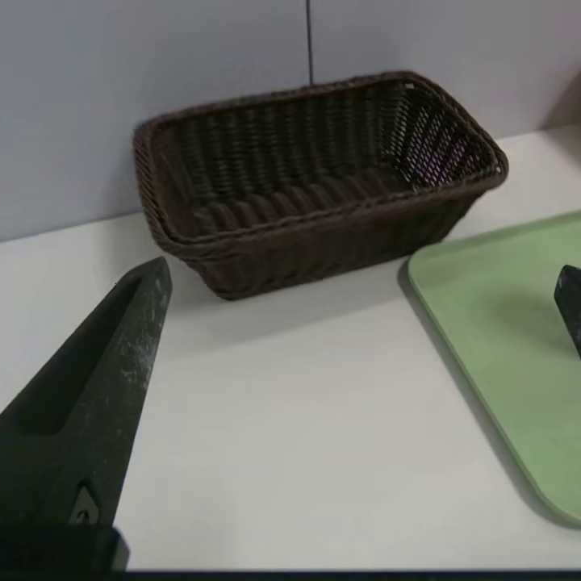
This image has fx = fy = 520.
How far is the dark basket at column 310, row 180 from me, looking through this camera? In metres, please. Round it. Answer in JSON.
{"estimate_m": 0.57}
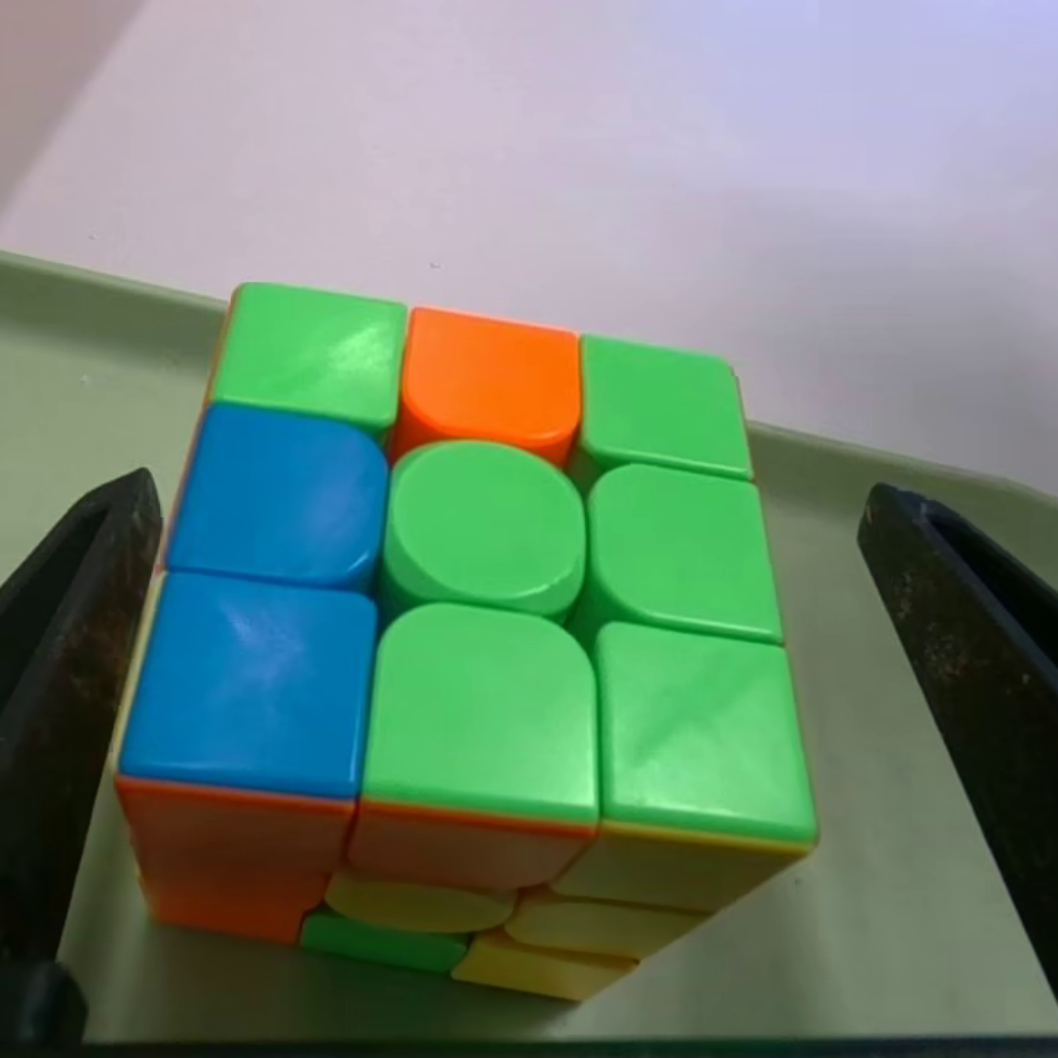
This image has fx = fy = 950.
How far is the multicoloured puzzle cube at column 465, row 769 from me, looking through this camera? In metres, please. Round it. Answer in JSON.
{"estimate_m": 0.07}
